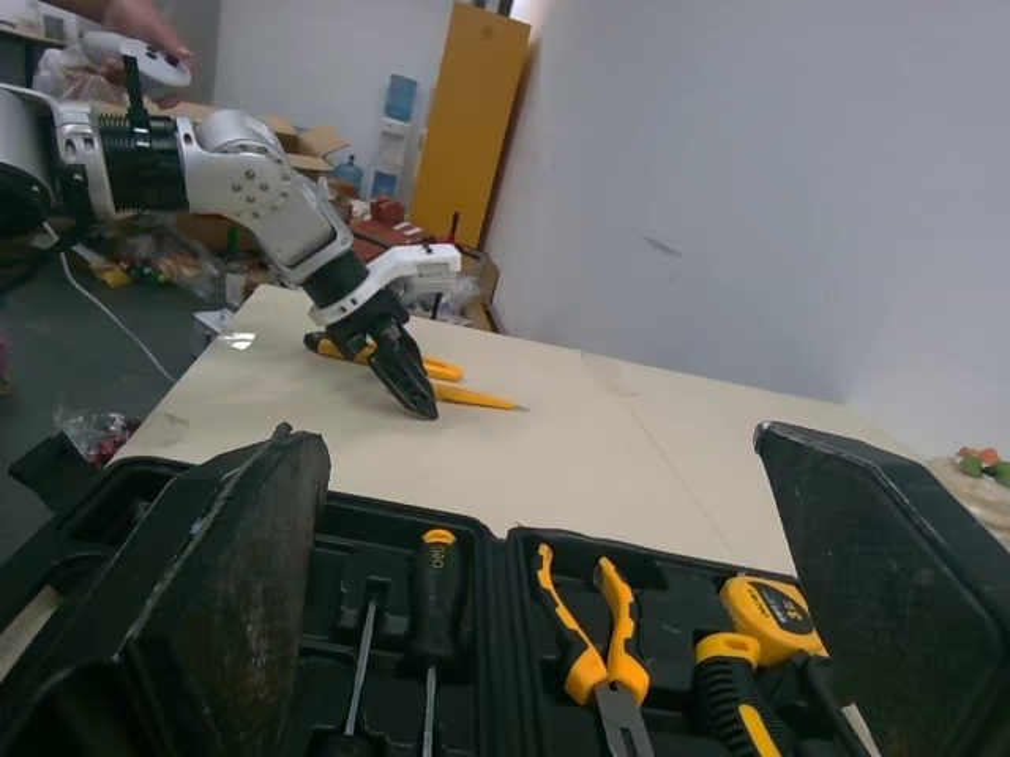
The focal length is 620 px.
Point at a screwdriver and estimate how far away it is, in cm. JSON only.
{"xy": [436, 560], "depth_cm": 28.8}
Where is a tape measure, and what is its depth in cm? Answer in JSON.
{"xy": [769, 611], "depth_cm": 31.5}
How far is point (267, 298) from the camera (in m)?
0.636
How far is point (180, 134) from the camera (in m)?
0.355
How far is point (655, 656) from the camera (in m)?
0.273
